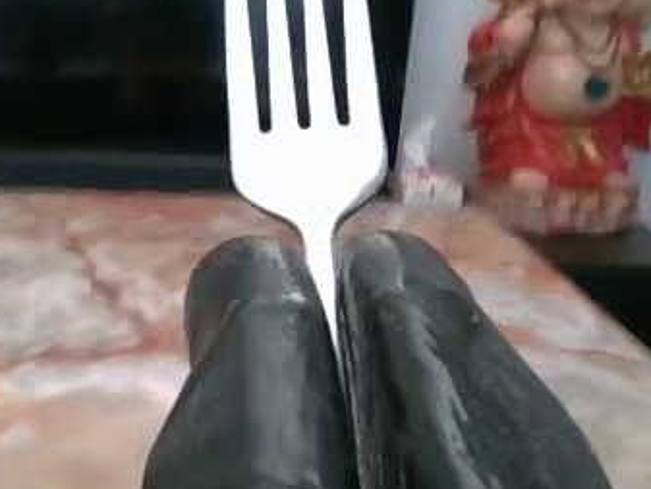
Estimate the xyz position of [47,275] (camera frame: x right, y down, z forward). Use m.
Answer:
(-0.203, 0.022, 0.543)

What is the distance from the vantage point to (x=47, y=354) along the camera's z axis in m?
0.427

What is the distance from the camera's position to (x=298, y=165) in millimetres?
117

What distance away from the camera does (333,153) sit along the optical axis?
116 mm

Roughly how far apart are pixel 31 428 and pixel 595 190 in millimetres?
1138

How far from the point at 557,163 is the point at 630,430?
0.959 metres

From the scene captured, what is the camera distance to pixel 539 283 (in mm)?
611

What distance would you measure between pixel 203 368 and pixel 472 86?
1.245m

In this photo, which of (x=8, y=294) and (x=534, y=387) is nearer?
(x=534, y=387)

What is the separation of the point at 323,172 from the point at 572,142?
1288 millimetres

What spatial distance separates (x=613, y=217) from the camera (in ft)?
4.383

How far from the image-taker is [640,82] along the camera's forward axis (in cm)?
130.9

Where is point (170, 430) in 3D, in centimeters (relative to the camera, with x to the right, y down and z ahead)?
(-1.5, 1.8, 7.3)

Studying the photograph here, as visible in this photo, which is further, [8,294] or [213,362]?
[8,294]

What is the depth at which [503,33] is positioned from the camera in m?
1.260

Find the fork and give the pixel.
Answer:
(313, 169)

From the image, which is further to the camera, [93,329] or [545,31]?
[545,31]

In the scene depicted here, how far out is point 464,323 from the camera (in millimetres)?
78
